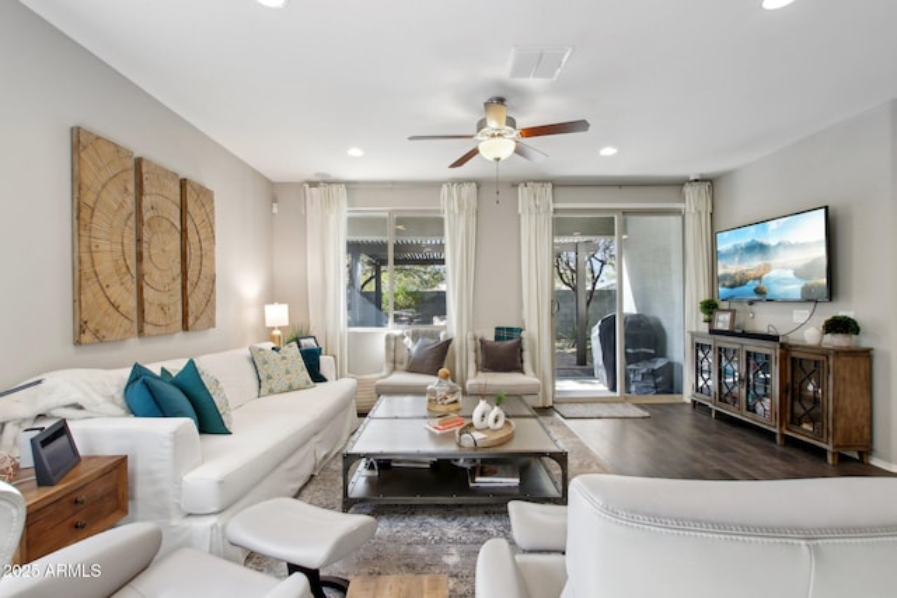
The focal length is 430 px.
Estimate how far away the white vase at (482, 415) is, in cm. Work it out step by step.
Endpoints: (485, 399), (477, 428)
Actual size ≈ 18.1 cm
Apparent size = √((485 − 477)² + (428 − 399)²) = 30 px
Distance from the camera = focal length × actual size / apparent size = 430 × 18.1 / 30 = 259.4 cm
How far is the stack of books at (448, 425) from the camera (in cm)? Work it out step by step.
Endpoints: (427, 428), (465, 420)
Actual size ≈ 24.4 cm
Apparent size = √((465 − 427)² + (428 − 420)²) = 39 px
Distance from the camera = focal length × actual size / apparent size = 430 × 24.4 / 39 = 269.0 cm
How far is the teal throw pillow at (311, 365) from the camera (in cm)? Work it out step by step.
Endpoints: (310, 348), (316, 383)
Actual size ≈ 31.8 cm
Apparent size = √((316 − 310)² + (383 − 348)²) = 36 px
Distance from the camera = focal length × actual size / apparent size = 430 × 31.8 / 36 = 379.8 cm
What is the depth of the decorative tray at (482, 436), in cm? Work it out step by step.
Endpoints: (455, 437), (514, 431)
Actual size ≈ 32.5 cm
Apparent size = √((514 − 455)² + (437 − 431)²) = 59 px
Distance from the camera = focal length × actual size / apparent size = 430 × 32.5 / 59 = 236.9 cm
